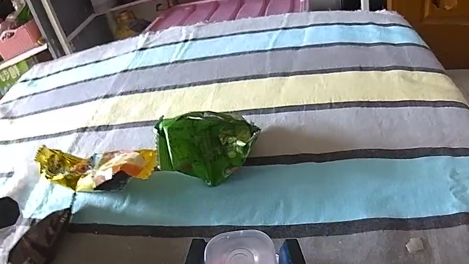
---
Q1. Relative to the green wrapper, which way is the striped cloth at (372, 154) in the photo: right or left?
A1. right

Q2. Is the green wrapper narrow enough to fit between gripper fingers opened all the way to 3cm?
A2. no

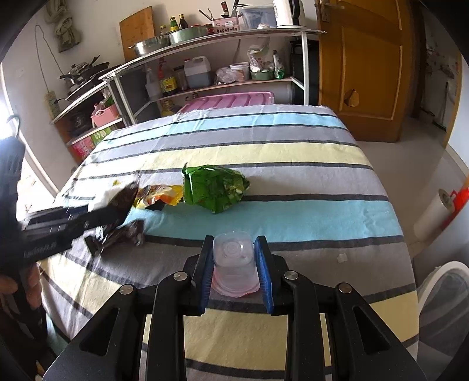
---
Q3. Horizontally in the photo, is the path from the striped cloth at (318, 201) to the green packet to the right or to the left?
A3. left

